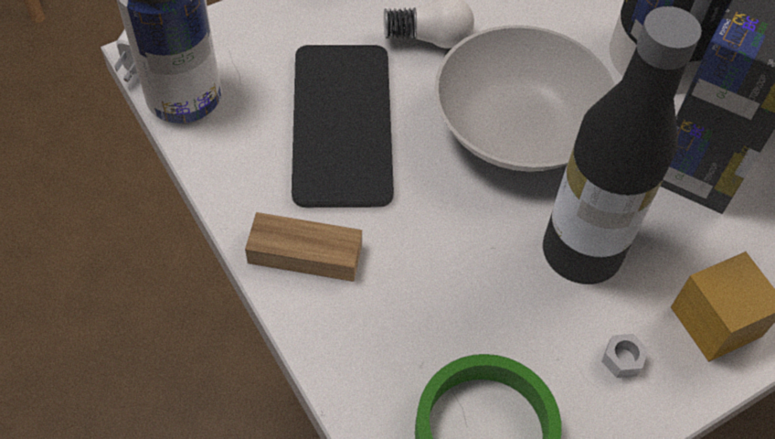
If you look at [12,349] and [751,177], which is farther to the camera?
[12,349]

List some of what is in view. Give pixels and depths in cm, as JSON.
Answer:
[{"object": "block", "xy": [726, 305], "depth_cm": 62.3}, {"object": "bottle", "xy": [621, 155], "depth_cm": 55.9}]

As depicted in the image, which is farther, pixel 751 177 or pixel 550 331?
pixel 751 177

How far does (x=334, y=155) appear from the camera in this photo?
72.6 centimetres

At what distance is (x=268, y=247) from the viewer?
0.666 metres

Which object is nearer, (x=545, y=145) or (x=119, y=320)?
(x=545, y=145)

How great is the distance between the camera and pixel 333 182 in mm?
712

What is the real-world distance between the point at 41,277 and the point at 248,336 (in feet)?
1.217

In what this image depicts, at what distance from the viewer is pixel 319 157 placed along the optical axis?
72.4 cm

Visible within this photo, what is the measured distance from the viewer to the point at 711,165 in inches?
26.95

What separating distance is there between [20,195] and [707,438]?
4.059ft

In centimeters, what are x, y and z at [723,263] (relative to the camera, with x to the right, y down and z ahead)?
(22.8, 3.0, 64.0)

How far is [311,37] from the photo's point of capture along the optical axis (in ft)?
2.630

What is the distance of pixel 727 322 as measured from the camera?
616 mm

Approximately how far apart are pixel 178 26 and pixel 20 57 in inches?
52.98

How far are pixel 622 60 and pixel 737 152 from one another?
154mm

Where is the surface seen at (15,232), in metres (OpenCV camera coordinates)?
(-0.648, 0.023, 1.642)

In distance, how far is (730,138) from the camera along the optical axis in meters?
0.655
